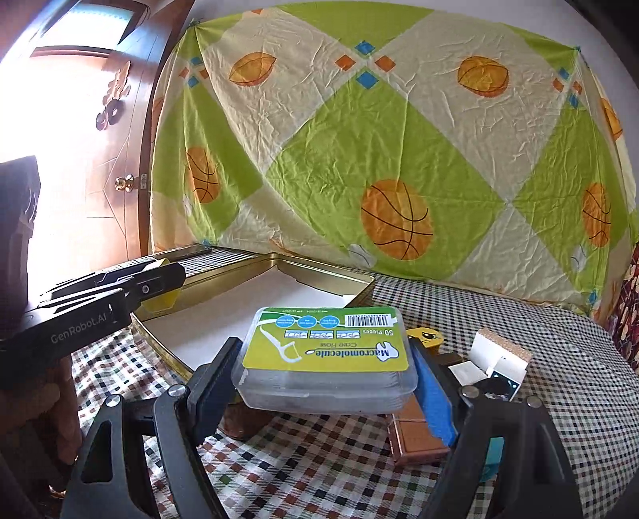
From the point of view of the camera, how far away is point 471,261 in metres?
0.439

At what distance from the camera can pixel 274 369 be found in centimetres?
9.1

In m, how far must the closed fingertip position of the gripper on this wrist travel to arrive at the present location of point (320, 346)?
0.028

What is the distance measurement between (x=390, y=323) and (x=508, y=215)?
46.6 cm

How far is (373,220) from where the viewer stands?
47.8 centimetres

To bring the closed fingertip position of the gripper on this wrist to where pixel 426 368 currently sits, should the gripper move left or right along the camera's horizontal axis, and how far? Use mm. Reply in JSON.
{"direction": "right", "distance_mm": 40}

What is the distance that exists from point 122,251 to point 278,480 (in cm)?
99.4

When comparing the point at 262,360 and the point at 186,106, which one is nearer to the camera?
the point at 262,360

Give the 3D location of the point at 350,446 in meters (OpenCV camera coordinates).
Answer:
(0.020, 0.123, 0.143)

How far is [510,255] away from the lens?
0.405 metres

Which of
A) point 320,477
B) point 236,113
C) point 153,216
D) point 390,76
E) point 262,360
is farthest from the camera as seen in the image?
point 153,216

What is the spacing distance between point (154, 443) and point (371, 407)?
0.522 feet

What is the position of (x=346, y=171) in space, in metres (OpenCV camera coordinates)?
(0.050, -0.210, 0.467)

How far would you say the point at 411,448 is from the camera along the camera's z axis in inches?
4.94

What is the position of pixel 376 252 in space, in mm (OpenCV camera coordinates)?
(113, -47, 502)

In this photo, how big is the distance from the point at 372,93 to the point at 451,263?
0.391 metres

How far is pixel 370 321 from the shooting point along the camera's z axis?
11.4 centimetres

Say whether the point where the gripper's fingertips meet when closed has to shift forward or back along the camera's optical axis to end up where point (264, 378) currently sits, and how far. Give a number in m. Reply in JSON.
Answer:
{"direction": "back", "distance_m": 0.040}

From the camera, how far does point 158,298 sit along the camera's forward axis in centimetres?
14.7

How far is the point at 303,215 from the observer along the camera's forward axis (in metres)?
0.539

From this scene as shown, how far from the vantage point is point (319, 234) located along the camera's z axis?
0.546m

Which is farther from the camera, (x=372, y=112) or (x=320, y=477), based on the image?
(x=372, y=112)

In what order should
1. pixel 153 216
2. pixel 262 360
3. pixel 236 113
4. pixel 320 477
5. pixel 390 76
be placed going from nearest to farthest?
1. pixel 262 360
2. pixel 320 477
3. pixel 390 76
4. pixel 236 113
5. pixel 153 216

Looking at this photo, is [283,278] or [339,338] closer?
[339,338]

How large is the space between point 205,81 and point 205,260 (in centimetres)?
54.3

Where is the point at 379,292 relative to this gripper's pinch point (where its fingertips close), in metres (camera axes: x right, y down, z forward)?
(0.103, -0.005, 0.312)

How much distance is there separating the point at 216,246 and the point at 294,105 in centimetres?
41.2
